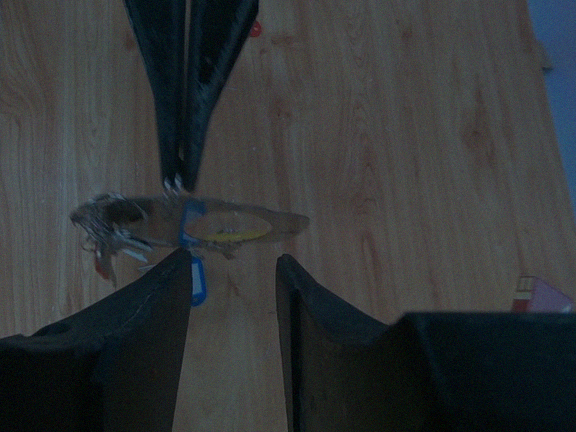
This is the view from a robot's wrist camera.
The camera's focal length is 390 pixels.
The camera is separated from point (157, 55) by 9.9 cm.
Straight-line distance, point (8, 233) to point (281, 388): 27.9 cm.
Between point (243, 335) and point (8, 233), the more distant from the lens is point (243, 335).
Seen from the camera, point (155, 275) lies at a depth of 11.6 cm.
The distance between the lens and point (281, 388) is 36.7 cm.
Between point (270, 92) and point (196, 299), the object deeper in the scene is point (270, 92).
